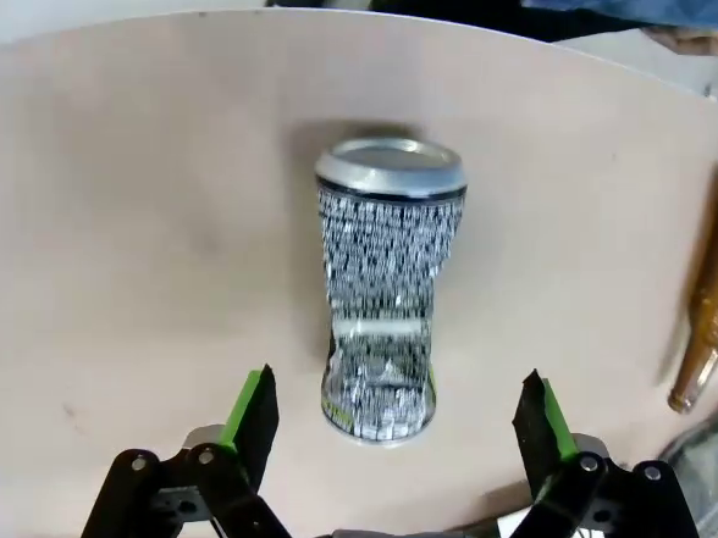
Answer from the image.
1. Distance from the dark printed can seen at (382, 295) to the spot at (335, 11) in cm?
10.2
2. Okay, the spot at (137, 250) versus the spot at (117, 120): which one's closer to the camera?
spot at (117, 120)
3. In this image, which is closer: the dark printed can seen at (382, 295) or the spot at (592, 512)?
spot at (592, 512)
